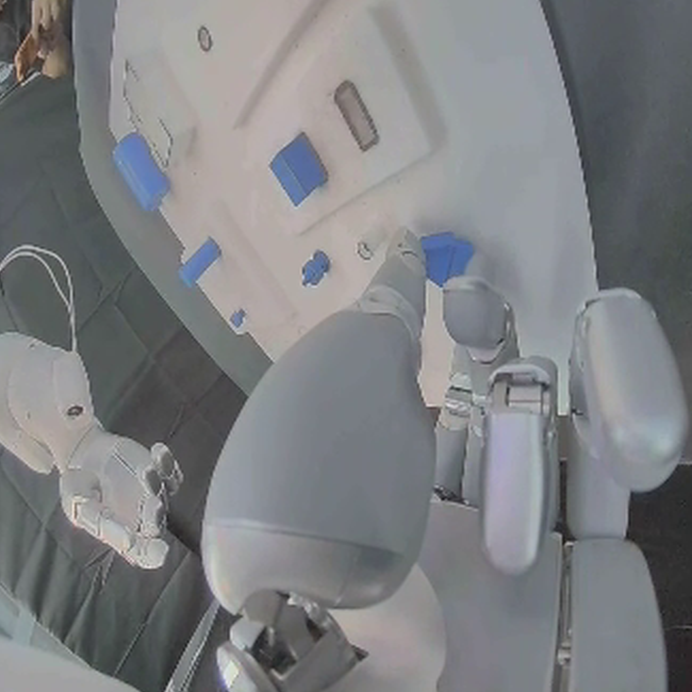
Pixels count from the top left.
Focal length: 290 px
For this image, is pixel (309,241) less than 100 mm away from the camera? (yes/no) no
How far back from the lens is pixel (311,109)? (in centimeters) 11.6 cm
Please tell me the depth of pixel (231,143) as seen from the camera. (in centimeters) 17.1 cm
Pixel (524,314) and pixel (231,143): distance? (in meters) 0.200 m
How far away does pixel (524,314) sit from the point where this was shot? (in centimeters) 12.8 cm
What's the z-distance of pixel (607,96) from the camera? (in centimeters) 5.5 cm
